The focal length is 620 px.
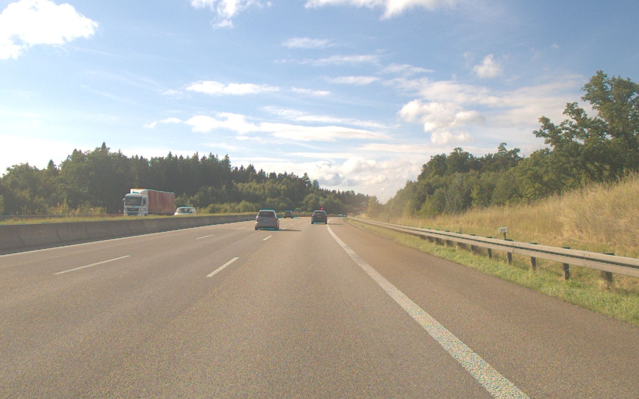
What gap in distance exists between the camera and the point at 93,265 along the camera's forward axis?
1650 centimetres

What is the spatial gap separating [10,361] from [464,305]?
673cm

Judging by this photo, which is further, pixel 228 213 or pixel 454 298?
pixel 228 213

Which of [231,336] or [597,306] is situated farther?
[597,306]

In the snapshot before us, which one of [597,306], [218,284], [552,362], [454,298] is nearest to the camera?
[552,362]

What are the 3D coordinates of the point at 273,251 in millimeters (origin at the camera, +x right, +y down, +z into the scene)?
(-1731, 1847, 23209)

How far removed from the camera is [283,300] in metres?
10.5

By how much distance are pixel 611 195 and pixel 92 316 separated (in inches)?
690

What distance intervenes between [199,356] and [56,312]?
3682 mm

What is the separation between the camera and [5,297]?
1043 cm

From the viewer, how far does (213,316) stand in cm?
885

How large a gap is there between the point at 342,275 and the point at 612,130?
57836 mm

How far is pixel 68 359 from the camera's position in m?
6.23

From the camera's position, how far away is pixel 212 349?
6.71 metres

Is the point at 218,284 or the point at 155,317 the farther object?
the point at 218,284

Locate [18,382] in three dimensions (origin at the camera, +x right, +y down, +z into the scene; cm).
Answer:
(-257, 149, 527)

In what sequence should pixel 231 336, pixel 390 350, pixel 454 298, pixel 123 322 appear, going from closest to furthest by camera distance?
pixel 390 350, pixel 231 336, pixel 123 322, pixel 454 298

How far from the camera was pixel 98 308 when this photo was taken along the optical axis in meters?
9.49

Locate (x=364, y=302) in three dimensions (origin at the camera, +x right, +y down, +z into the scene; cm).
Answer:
(75, 165, 1045)

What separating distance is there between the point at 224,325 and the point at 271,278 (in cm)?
587

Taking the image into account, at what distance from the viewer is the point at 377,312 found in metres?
9.46

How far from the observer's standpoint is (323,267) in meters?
16.8

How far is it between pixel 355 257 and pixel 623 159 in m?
48.0
